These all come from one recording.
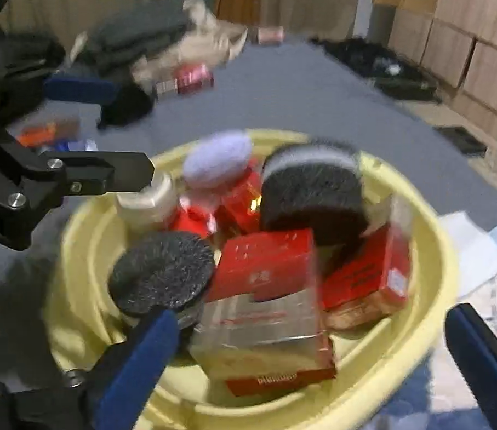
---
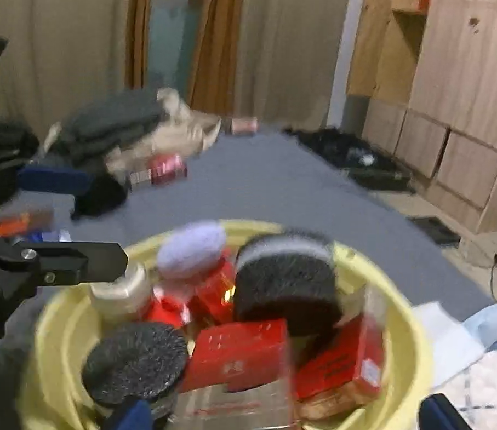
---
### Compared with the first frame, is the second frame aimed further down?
No.

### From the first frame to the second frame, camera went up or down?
Up.

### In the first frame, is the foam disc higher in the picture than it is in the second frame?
Yes.

